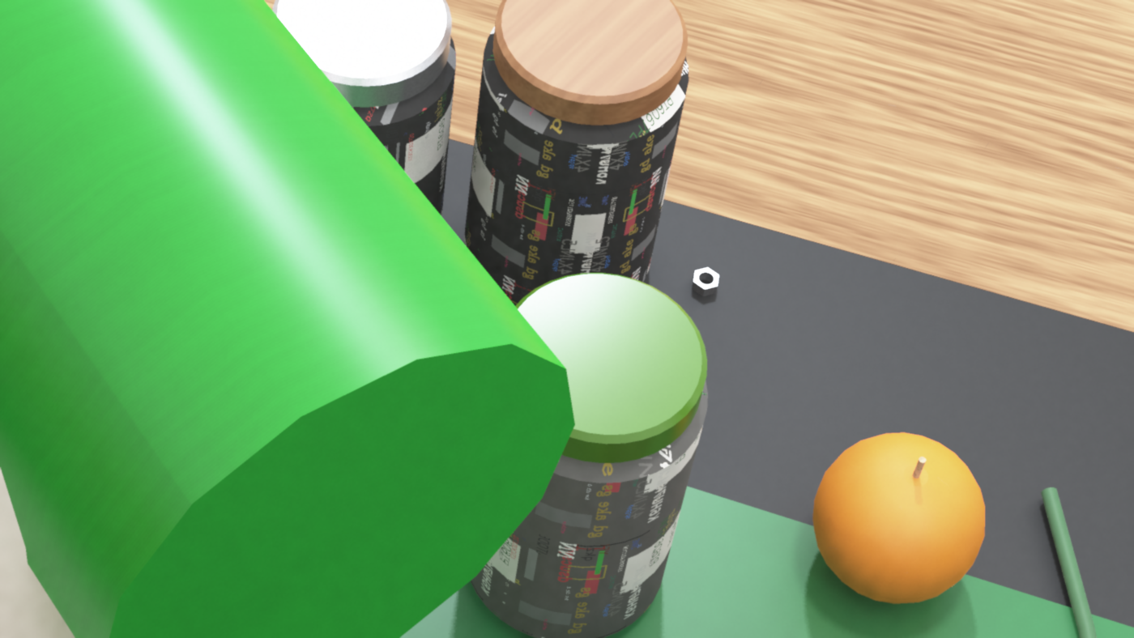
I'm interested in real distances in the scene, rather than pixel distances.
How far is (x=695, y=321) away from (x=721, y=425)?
0.050 metres

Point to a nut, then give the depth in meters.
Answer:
[705, 276], 0.932 meters

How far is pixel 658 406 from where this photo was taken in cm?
73.4

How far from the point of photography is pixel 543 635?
819mm

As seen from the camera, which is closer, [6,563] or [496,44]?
[6,563]

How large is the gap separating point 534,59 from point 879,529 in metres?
0.202

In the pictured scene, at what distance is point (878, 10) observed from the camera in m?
2.189

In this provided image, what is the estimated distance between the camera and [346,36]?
82.4 cm

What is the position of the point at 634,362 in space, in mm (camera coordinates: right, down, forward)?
(21, 14, 743)

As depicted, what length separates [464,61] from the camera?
2.099m

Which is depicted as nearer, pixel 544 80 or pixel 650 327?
pixel 650 327

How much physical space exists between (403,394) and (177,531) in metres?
0.041

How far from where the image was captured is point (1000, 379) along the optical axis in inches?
36.20

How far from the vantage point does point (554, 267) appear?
0.882 metres

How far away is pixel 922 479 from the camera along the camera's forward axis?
0.817 m

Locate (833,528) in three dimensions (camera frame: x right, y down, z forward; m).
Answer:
(0.093, 0.073, 0.823)

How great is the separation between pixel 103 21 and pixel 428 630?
1.514 feet

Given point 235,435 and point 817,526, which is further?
point 817,526
